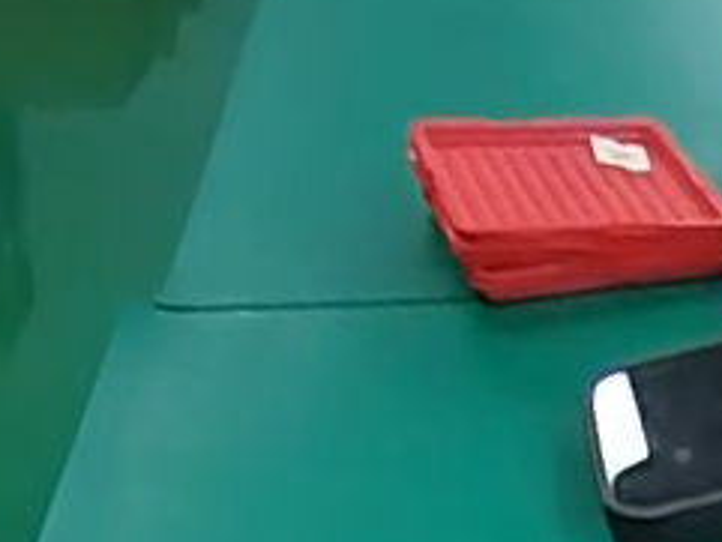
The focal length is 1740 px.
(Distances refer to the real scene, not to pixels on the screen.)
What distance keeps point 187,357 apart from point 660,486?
0.18m

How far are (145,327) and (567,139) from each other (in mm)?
174

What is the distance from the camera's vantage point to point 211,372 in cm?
56.3

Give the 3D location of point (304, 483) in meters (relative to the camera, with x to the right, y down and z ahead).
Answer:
(-0.016, 0.062, 0.520)

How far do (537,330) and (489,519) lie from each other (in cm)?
9.3

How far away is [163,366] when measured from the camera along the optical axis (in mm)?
566

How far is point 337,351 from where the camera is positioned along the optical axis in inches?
22.42

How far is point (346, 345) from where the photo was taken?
57.3 cm

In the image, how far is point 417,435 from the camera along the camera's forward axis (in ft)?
1.72

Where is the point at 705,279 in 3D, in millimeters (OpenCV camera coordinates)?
(117, 3, 588)

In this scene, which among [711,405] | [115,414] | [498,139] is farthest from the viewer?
[498,139]

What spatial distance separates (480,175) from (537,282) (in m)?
0.10

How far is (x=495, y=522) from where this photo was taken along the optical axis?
492mm

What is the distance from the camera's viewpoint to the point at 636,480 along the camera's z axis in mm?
470

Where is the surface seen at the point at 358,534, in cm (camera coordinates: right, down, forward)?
(-0.1, 7.5, 50.4)

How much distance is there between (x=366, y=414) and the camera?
21.04 inches

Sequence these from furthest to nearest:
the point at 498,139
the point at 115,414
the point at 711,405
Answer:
1. the point at 498,139
2. the point at 115,414
3. the point at 711,405

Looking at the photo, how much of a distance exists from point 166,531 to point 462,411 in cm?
9.3

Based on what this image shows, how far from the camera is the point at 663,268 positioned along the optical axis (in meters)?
0.59

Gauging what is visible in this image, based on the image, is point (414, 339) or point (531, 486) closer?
point (531, 486)

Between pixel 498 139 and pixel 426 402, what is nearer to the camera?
pixel 426 402

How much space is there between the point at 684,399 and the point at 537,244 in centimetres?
9.4

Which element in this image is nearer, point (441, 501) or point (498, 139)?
point (441, 501)
